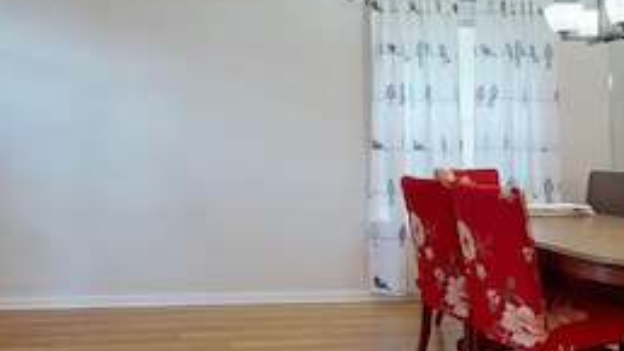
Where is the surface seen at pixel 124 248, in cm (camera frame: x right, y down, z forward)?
(-131, 49, 432)

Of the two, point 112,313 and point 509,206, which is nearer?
point 509,206

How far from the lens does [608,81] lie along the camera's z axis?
199 inches

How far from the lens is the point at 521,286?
8.14ft

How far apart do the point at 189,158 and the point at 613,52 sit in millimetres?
3191

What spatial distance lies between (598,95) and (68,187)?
3.90m

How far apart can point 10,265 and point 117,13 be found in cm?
186

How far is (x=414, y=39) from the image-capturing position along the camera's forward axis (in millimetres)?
4585

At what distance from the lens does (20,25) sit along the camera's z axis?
4077mm

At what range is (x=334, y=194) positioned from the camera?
15.3 feet

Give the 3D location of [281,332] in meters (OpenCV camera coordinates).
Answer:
(-0.20, 0.91, 3.85)

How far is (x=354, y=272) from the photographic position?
4678 millimetres

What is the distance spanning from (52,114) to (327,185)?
1.99 metres

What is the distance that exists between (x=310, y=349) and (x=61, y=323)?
156cm

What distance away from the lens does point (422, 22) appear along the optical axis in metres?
4.60

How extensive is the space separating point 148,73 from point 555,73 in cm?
290

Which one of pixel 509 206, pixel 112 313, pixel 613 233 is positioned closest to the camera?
pixel 509 206

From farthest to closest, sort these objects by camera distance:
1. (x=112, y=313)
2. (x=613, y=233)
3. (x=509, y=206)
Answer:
(x=112, y=313), (x=613, y=233), (x=509, y=206)

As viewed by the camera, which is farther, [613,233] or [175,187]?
[175,187]

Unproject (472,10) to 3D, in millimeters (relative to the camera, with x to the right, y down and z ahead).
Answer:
(1107, -1181, 4680)

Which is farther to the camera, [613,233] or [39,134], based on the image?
[39,134]

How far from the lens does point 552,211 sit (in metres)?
3.54

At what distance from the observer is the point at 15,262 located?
4158 millimetres
